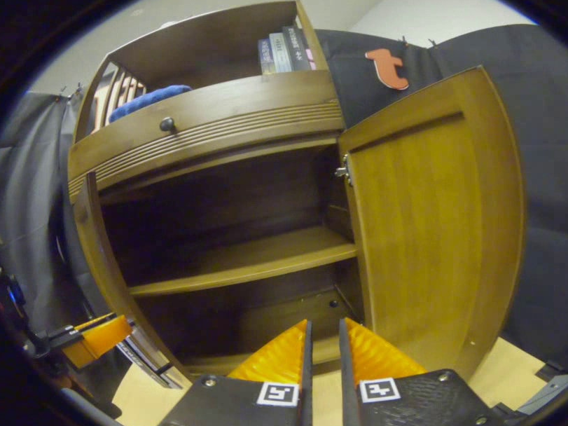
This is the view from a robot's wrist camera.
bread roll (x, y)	Not in view
farther object (the surface at (x=288, y=61) | the shoe cabinet located at (x=206, y=203))	The shoe cabinet located at (x=206, y=203)
small knob position in the image	(x=167, y=122)
the surface at (x=429, y=240) distance to camera	18.5 cm
